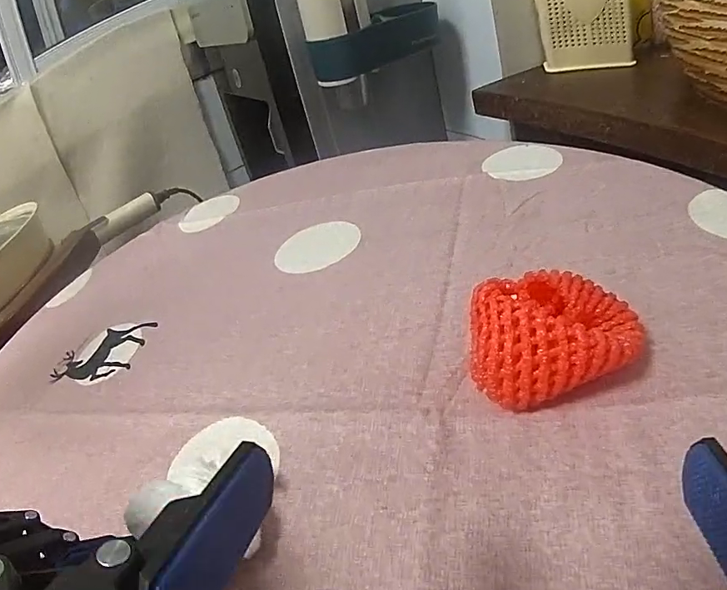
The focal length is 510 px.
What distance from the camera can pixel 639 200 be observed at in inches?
12.93

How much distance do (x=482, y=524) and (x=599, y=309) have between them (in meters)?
0.114

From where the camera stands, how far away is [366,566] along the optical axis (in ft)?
0.623

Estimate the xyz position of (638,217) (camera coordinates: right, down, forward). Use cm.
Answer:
(18.7, -5.5, 31.4)

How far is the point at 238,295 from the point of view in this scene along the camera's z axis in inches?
14.94

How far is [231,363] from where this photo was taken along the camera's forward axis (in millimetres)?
319

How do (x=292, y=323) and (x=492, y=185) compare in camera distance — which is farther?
(x=492, y=185)

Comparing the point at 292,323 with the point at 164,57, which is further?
the point at 164,57

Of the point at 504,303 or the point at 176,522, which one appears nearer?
the point at 176,522

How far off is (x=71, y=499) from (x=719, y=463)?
0.331 metres

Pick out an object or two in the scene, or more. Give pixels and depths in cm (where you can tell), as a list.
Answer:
- orange foam net (550, 339)
- bench (559, 510): 18.2 cm

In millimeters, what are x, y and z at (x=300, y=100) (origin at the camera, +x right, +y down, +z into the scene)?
(-101, -279, 705)

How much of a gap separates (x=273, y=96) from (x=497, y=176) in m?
0.417

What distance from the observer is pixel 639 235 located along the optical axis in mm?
298

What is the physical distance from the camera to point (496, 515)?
190 mm

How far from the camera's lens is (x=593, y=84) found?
562 millimetres

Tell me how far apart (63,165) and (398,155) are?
0.715 m

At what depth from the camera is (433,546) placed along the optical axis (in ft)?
0.617
